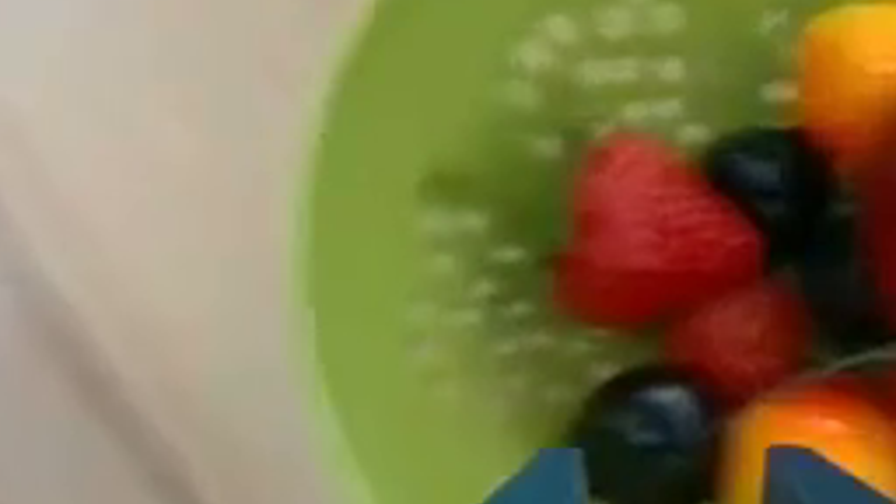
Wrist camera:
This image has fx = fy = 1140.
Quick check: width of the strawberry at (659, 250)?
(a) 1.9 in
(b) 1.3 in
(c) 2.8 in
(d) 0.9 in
(b) 1.3 in
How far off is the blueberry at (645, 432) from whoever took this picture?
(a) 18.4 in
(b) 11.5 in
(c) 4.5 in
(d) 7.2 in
(d) 7.2 in
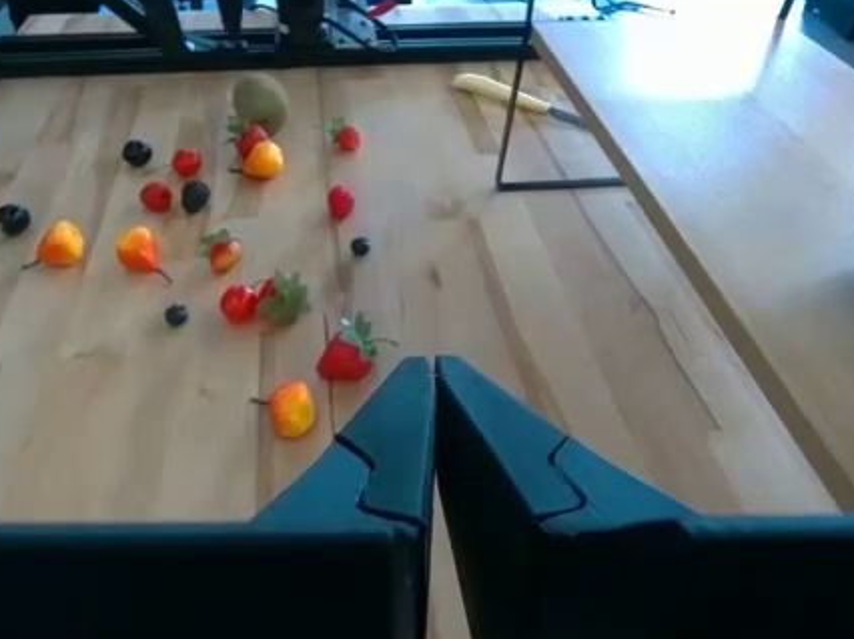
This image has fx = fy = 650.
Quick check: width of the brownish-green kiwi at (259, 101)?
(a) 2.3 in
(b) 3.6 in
(a) 2.3 in
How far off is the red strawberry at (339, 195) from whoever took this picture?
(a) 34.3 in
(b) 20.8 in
(b) 20.8 in
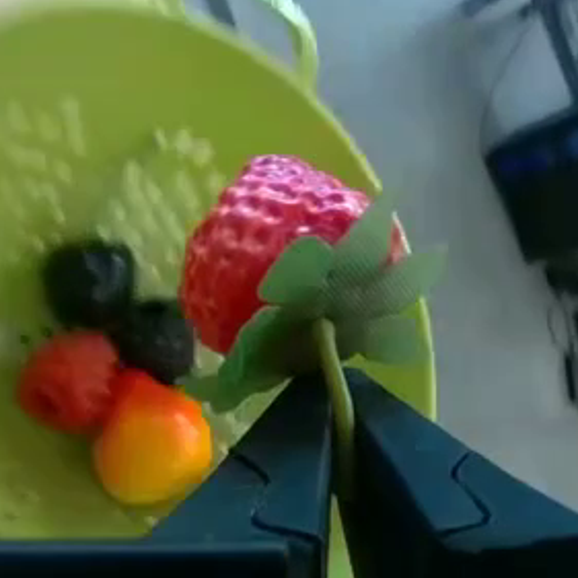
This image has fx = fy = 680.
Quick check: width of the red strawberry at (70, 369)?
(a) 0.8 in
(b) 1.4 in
(a) 0.8 in
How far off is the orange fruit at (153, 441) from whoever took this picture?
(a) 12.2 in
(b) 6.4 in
(b) 6.4 in
